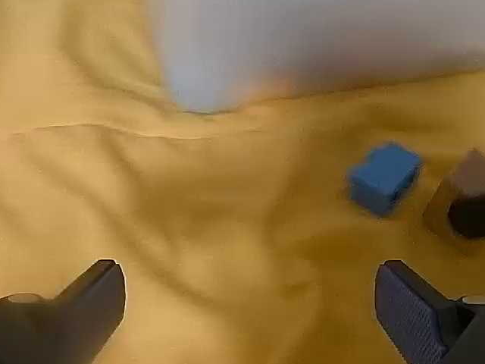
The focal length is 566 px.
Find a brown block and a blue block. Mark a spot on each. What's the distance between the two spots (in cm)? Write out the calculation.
Brown block: pixel (473, 176), depth ≈ 22.9 cm
Blue block: pixel (384, 176), depth ≈ 24.5 cm
Gap across the image ≈ 3.6 cm
Depth gap = 24.5 - 22.9 = 1.6 cm
Total distance = √(gap across the image² + depth gap²) = √(3.6² + 1.6²) = 3.9 cm
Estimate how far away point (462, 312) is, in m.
0.100
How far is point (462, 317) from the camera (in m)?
0.099
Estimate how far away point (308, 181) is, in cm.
25.3
